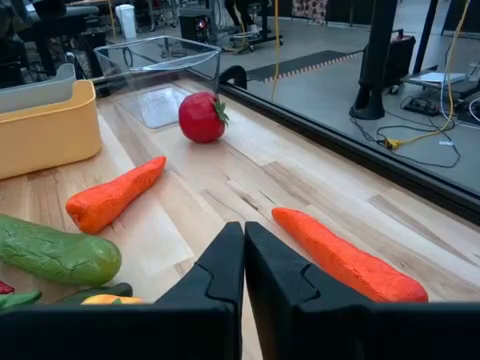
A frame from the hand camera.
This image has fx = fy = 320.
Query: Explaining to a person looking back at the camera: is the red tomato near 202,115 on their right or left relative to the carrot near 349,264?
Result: Right
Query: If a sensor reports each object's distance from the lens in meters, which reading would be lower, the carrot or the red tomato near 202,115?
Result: The carrot
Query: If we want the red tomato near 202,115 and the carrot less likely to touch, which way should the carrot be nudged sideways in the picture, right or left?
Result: Right
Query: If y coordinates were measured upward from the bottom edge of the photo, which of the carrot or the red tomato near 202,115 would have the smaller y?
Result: The carrot
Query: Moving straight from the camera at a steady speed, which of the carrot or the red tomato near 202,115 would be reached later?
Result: The red tomato
